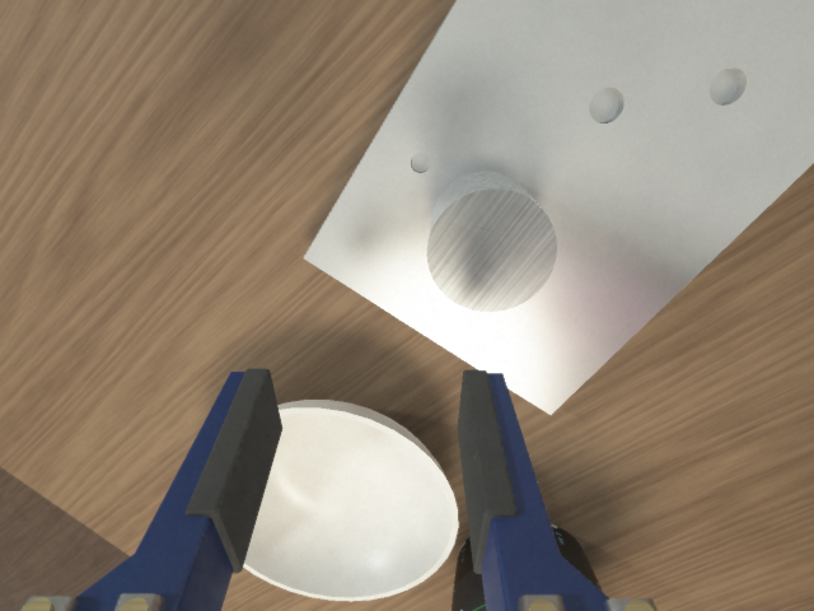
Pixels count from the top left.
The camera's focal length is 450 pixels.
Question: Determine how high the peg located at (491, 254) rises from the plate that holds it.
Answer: 0.037 m

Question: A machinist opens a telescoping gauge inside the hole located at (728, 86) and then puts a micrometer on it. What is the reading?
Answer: 0.011 m

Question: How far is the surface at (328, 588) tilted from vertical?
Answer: 18 deg

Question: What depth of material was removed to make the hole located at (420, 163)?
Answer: 0.003 m

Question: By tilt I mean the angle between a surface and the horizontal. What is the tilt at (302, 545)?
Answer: 50 deg

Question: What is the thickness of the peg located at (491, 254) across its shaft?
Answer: 0.041 m

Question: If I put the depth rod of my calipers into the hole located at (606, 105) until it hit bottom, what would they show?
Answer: 0.005 m

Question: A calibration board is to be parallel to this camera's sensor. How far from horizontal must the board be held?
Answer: 25 deg

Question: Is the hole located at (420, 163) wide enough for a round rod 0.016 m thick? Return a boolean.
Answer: False

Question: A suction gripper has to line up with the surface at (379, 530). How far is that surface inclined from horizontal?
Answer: 40 deg

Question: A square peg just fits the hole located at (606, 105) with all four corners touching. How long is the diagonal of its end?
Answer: 0.012 m

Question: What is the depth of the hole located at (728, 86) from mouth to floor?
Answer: 0.005 m

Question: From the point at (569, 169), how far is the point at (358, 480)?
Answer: 0.190 m

